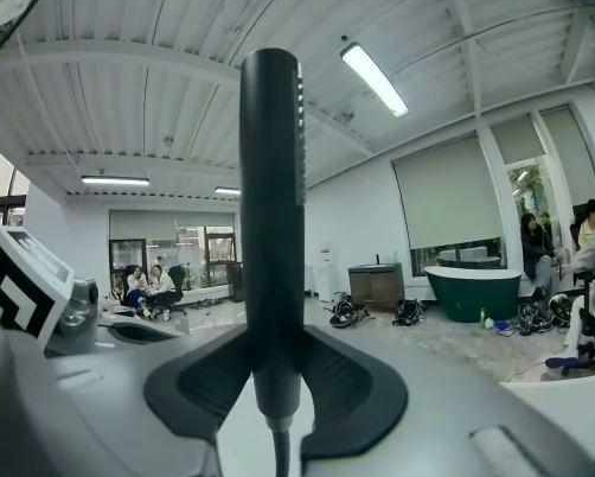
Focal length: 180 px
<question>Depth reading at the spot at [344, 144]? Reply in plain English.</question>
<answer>About 275 centimeters from the camera.</answer>
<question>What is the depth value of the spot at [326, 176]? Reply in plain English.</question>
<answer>Roughly 362 centimeters.</answer>
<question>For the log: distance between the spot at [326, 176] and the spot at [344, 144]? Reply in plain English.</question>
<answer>Close to 92 centimeters.</answer>
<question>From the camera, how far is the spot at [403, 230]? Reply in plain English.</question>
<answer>Its depth is about 276 centimeters.</answer>
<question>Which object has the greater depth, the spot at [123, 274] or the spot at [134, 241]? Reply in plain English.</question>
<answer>The spot at [134, 241] is further away.</answer>
